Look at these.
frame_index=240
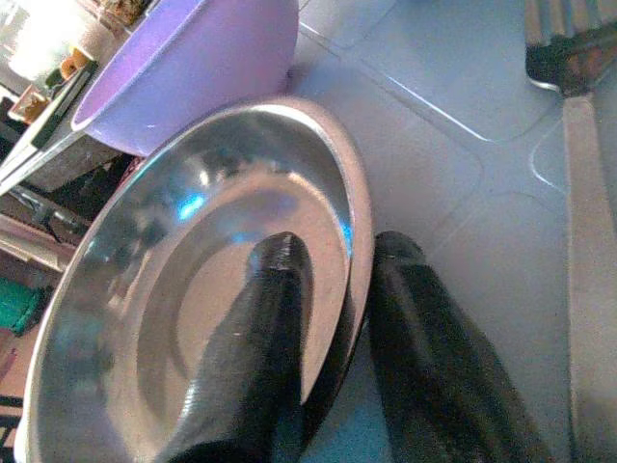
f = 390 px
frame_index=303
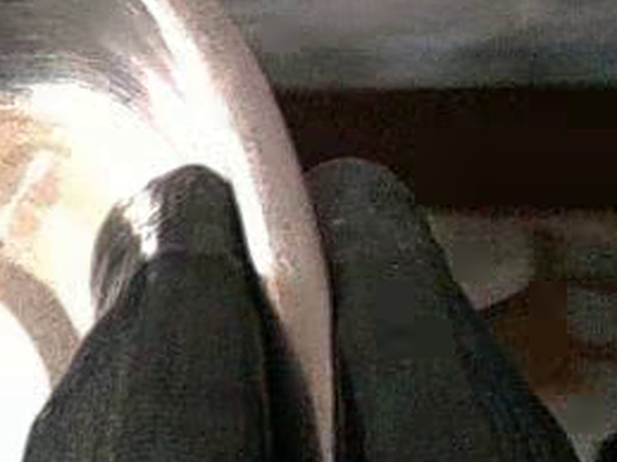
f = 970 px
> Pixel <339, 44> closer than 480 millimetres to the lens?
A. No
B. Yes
B. Yes
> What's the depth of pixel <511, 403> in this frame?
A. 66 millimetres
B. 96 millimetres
A. 66 millimetres
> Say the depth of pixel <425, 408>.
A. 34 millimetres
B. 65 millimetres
B. 65 millimetres
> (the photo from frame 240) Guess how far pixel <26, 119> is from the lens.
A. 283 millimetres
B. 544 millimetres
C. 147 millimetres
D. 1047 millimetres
D. 1047 millimetres
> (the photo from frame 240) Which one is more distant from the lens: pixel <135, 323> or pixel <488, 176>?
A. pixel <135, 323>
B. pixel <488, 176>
A. pixel <135, 323>
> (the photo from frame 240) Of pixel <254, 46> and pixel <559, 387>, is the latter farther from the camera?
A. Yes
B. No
B. No
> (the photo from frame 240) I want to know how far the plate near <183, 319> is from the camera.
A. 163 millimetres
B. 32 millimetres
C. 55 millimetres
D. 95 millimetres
A. 163 millimetres
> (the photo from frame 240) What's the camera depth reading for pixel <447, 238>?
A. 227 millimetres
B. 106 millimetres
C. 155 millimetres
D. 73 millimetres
B. 106 millimetres
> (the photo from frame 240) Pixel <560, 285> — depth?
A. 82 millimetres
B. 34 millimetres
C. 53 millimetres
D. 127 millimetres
A. 82 millimetres
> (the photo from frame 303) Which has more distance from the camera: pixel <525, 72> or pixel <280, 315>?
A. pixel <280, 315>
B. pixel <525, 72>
B. pixel <525, 72>
